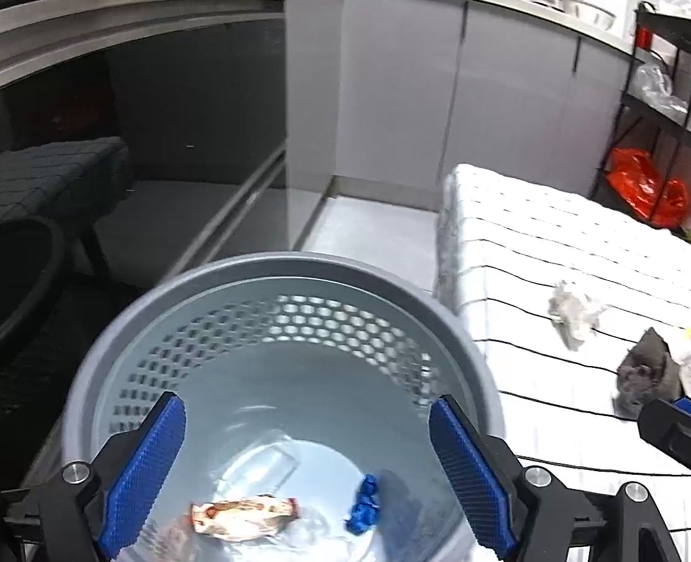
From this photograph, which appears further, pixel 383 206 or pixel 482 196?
pixel 383 206

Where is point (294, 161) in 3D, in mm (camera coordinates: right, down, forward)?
(-106, -258, 780)

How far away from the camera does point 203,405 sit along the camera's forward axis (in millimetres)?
315

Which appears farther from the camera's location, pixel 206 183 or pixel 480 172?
pixel 480 172

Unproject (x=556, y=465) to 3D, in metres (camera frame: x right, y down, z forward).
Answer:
(0.141, 0.116, 0.197)

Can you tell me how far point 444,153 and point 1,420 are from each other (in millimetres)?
1231

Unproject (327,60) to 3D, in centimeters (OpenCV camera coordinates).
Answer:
(-3.5, -57.8, 86.9)

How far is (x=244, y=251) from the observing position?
604 mm

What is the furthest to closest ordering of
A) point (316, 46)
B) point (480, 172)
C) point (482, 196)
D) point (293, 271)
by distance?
point (316, 46) > point (480, 172) > point (482, 196) > point (293, 271)

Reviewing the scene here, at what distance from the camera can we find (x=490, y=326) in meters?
0.286

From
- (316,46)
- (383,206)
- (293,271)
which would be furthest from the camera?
(383,206)

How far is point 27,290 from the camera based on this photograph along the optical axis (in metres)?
0.198

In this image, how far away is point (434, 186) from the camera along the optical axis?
4.007ft

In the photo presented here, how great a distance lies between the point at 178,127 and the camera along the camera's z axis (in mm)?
343

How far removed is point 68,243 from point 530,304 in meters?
0.392

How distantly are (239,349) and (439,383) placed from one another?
7.02 inches

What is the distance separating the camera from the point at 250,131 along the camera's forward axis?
0.523m

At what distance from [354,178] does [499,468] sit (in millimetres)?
1253

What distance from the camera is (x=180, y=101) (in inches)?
13.10

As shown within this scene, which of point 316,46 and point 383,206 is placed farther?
point 383,206

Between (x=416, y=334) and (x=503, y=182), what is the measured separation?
354mm

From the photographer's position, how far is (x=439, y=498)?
0.693ft

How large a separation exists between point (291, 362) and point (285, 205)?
500mm
